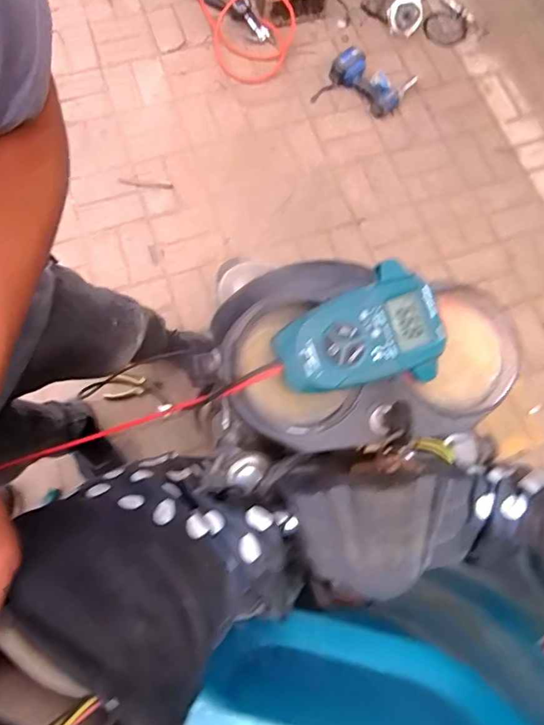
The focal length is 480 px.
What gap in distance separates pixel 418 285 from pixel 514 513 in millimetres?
188

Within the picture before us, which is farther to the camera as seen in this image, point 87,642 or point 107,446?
point 107,446

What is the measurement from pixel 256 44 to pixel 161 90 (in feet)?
1.17

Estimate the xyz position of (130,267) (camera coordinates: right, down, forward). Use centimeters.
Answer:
(-39.8, -26.8, 133.1)

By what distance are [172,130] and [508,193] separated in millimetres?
1059

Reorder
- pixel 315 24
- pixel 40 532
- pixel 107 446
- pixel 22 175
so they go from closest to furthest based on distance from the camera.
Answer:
pixel 22 175 → pixel 40 532 → pixel 107 446 → pixel 315 24

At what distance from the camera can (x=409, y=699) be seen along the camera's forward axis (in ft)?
1.33

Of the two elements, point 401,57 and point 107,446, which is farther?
point 401,57

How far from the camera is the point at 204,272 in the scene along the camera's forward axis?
134.9 cm

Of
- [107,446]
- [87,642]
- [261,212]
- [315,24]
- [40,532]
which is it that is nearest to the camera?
[87,642]

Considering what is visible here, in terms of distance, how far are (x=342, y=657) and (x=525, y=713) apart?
0.15 m

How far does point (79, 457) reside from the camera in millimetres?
1144

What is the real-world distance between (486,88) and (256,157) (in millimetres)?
851

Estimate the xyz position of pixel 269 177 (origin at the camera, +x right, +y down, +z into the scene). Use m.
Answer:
(-0.008, -0.578, 1.473)

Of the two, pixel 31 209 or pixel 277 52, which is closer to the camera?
pixel 31 209

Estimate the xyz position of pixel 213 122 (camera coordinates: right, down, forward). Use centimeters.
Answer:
(-18.8, -77.1, 149.9)

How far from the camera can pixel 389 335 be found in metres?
0.30

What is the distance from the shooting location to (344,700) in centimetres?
38.7

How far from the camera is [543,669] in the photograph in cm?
48.7

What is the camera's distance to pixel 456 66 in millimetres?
1554

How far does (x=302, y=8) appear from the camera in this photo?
60.17 inches

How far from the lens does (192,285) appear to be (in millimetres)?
1338

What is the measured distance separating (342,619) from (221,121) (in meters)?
1.47
